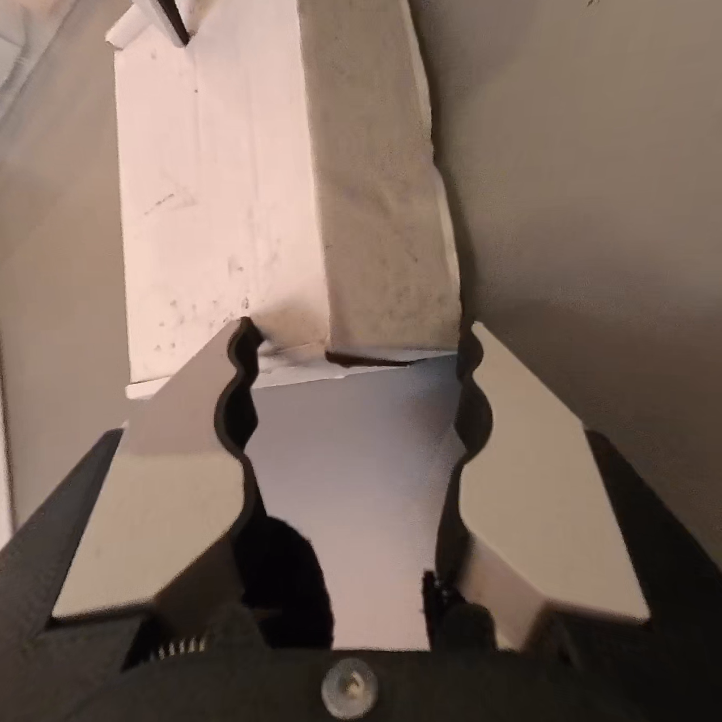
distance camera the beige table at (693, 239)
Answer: 0.124 metres
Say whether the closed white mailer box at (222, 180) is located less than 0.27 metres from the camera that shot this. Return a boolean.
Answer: true
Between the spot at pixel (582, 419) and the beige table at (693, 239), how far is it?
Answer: 0.056 metres
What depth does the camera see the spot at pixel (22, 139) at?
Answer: 0.384 metres
